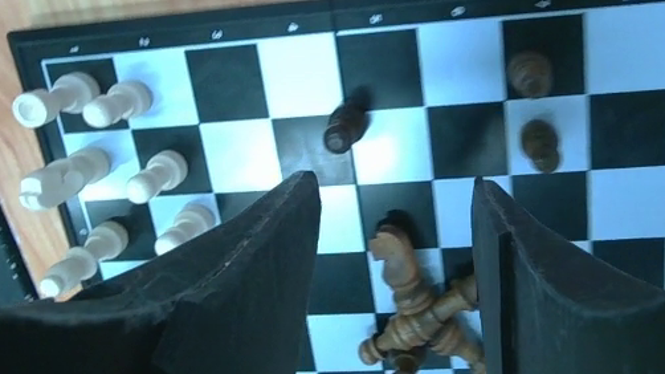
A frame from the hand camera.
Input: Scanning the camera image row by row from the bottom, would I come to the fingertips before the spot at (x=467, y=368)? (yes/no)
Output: No.
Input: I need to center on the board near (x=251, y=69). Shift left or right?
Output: left
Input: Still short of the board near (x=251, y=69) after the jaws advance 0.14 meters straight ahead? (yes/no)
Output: No.
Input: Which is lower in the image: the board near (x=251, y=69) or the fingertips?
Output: The fingertips.
